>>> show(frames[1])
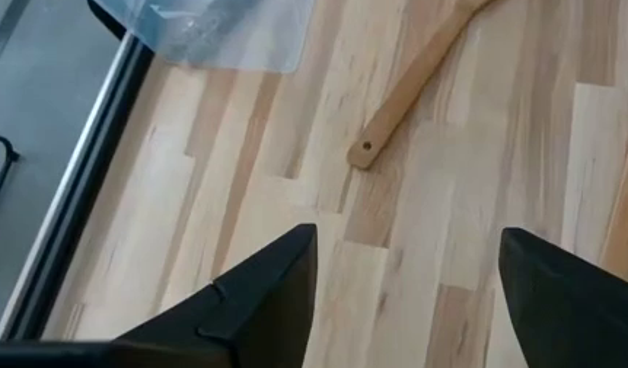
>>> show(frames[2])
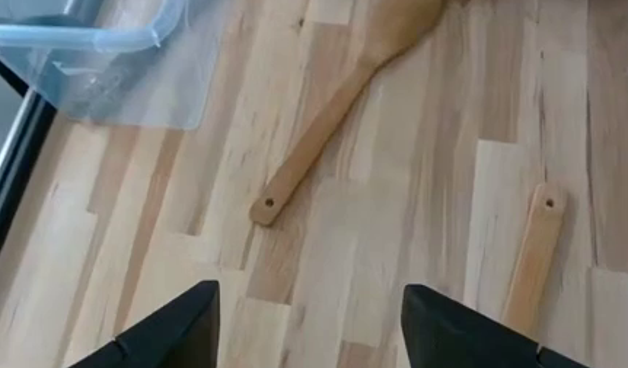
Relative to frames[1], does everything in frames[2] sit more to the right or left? left
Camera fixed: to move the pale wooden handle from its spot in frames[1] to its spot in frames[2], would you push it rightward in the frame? no
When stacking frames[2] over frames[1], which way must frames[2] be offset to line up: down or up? up
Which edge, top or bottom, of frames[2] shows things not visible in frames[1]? top
